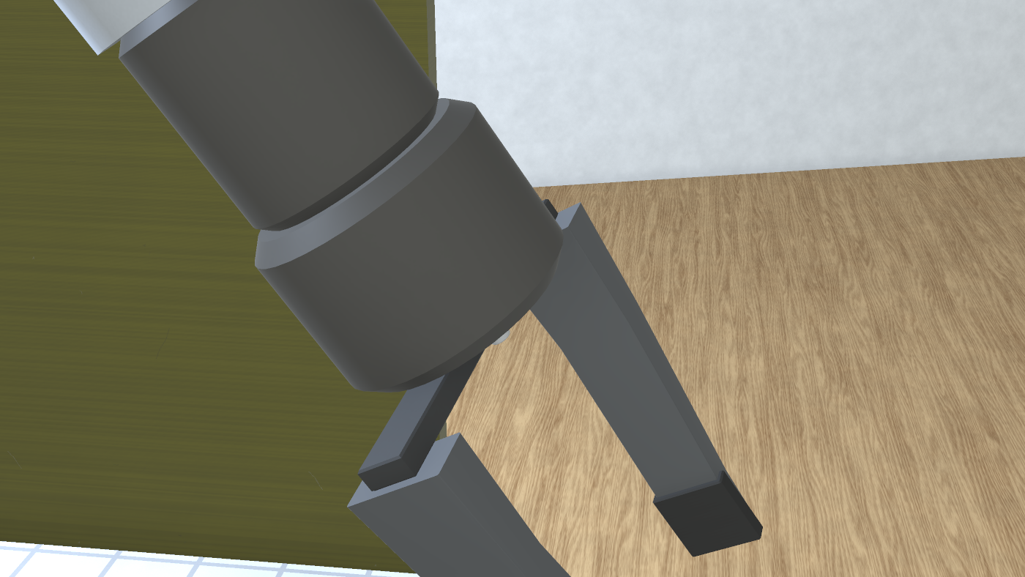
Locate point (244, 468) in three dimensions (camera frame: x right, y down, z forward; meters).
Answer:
(-0.158, 0.106, 0.725)

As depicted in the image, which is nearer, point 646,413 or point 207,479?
point 646,413

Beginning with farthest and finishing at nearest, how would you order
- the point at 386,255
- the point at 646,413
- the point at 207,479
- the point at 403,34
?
1. the point at 207,479
2. the point at 403,34
3. the point at 646,413
4. the point at 386,255

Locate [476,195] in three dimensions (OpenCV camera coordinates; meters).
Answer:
(-0.008, -0.020, 0.268)

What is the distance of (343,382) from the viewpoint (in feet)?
2.279

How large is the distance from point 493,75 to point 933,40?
1361 millimetres

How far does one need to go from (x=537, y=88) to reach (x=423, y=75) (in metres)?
3.347

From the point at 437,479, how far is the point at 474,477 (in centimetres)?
1.1

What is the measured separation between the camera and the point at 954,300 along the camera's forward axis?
2.861 metres

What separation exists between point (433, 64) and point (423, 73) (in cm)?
36.0

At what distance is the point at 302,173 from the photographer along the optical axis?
0.852 ft

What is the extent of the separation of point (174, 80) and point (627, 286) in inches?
5.66

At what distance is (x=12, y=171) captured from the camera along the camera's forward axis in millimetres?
674

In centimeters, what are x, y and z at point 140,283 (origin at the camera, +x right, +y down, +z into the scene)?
(-20.8, -0.3, 68.9)

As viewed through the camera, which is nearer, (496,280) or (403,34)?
(496,280)

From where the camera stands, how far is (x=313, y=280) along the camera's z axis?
0.876ft

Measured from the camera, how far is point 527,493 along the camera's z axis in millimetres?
2088

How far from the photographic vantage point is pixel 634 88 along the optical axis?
363.6 cm

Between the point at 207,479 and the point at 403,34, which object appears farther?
the point at 207,479

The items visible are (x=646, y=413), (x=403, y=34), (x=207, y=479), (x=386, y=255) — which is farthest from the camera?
(x=207, y=479)

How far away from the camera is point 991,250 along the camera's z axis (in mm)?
3172

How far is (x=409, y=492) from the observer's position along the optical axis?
257 mm

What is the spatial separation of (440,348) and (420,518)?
3.7 cm
